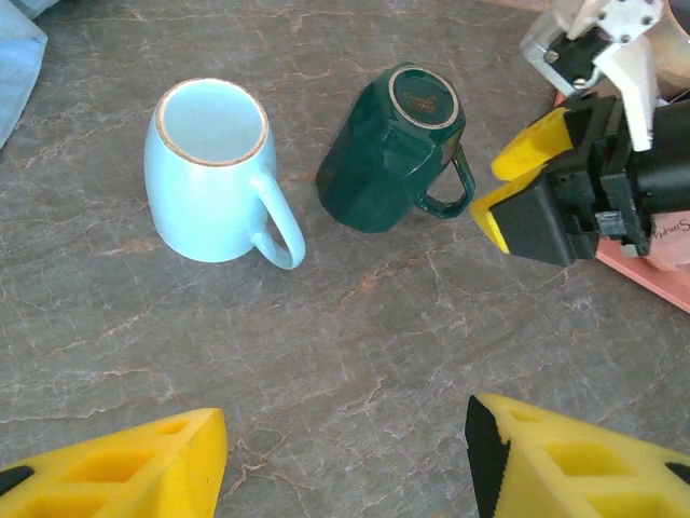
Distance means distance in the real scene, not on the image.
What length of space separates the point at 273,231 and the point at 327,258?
0.05m

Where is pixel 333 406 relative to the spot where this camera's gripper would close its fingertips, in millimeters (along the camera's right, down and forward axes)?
(-5, 65, 196)

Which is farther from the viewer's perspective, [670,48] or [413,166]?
[670,48]

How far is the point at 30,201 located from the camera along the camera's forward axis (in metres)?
0.28

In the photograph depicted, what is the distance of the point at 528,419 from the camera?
0.08m

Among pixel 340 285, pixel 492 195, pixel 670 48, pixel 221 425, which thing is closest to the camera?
pixel 221 425

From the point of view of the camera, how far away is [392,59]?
1.384ft

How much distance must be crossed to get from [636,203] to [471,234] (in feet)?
0.56

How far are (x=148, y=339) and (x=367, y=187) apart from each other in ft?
0.57

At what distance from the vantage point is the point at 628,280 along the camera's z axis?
1.337ft

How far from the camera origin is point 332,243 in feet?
1.09

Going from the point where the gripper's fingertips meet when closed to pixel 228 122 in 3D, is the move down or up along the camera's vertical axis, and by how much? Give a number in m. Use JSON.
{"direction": "up", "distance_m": 0.107}

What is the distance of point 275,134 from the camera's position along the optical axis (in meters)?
0.35

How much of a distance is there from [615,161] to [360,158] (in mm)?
141

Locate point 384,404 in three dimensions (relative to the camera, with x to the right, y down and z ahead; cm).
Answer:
(3.1, 10.2, 29.9)

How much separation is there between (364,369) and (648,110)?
0.22 meters

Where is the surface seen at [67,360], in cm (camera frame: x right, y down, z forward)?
(-16.5, 6.1, 25.4)

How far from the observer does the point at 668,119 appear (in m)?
0.21

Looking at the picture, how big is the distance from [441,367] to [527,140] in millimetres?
173

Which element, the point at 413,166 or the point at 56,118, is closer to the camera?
the point at 413,166

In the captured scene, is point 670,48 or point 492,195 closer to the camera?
point 492,195

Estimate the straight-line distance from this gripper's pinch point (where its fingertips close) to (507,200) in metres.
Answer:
0.19

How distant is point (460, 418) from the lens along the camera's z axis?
31.2 centimetres

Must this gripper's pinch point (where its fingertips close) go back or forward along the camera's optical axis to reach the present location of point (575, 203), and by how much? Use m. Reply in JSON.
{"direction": "forward", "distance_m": 0.133}

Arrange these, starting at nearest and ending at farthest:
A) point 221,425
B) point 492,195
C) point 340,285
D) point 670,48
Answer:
point 221,425 < point 492,195 < point 340,285 < point 670,48

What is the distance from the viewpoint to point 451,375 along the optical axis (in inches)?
12.65

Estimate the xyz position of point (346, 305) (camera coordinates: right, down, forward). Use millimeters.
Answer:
(5, 34, 317)
